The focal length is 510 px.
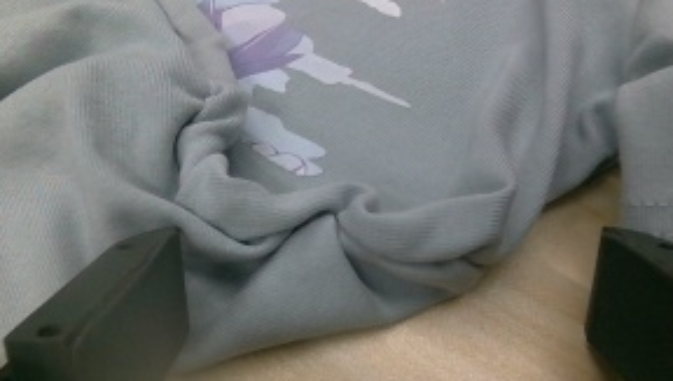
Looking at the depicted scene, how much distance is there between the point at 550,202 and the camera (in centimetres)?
11.5

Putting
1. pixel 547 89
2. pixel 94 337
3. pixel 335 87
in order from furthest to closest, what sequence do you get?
pixel 335 87
pixel 547 89
pixel 94 337

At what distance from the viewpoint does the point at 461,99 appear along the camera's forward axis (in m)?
0.131

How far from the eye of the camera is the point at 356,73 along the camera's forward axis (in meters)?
0.137

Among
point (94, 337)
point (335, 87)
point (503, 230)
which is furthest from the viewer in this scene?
point (335, 87)

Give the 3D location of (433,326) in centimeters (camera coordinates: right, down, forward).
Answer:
(2.0, 2.7, 10.1)

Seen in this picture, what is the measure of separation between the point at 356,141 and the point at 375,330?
0.047 m

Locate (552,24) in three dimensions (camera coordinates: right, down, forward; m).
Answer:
(0.051, -0.039, 0.121)

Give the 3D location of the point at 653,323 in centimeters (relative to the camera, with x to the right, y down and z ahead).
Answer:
(4.6, 1.9, 7.1)

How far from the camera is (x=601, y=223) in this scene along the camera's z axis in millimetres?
112

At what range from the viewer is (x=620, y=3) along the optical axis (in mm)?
119

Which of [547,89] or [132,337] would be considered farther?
[547,89]

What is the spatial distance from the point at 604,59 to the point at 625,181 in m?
0.032

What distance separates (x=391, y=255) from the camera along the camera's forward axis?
0.276ft

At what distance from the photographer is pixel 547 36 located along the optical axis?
0.396 ft

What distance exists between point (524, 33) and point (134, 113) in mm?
97

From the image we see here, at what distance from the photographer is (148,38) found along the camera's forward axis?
11.2 centimetres

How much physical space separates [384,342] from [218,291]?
0.035 m

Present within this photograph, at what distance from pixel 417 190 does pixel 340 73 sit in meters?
0.041

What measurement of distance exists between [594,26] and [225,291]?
102 mm

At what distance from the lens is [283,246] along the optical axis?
89 millimetres

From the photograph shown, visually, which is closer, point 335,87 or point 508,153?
point 508,153

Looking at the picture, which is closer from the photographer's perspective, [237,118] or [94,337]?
[94,337]
